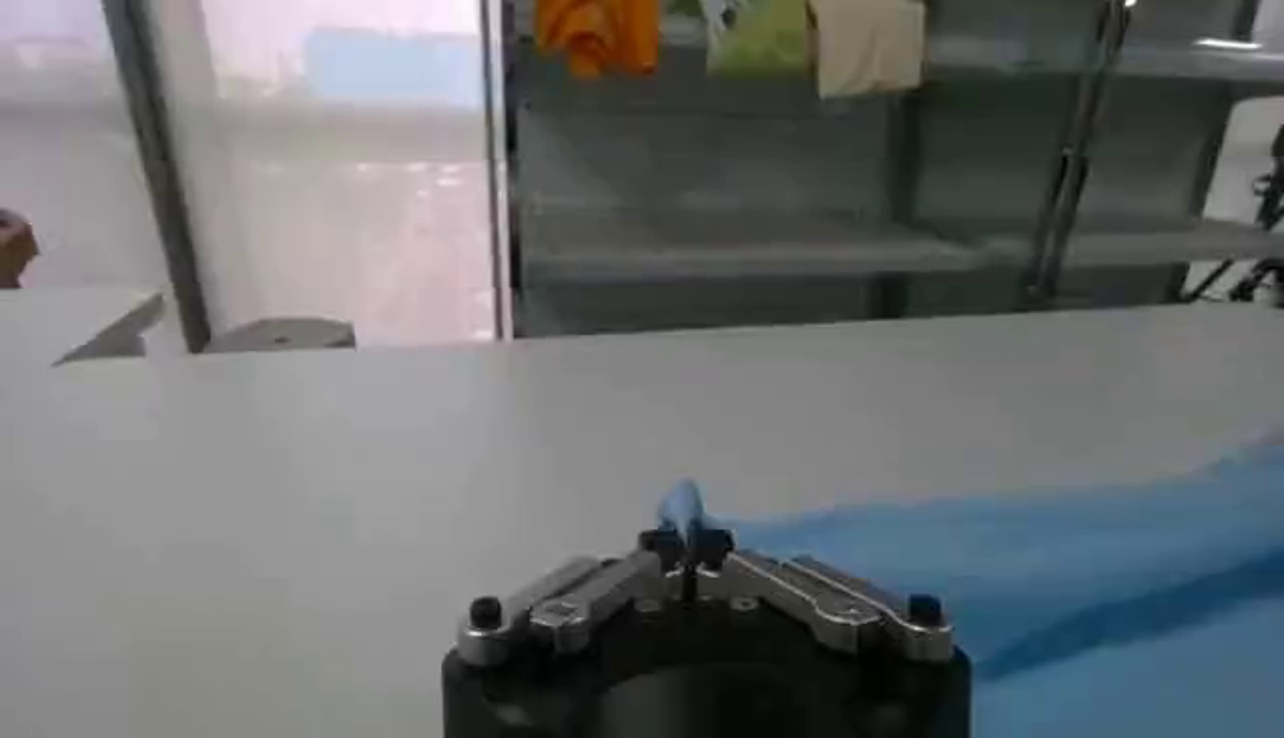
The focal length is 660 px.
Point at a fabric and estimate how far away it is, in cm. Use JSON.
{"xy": [604, 31], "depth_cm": 94.0}
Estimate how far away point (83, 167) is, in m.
1.380
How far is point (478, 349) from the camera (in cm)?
53.2
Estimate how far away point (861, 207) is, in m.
1.564
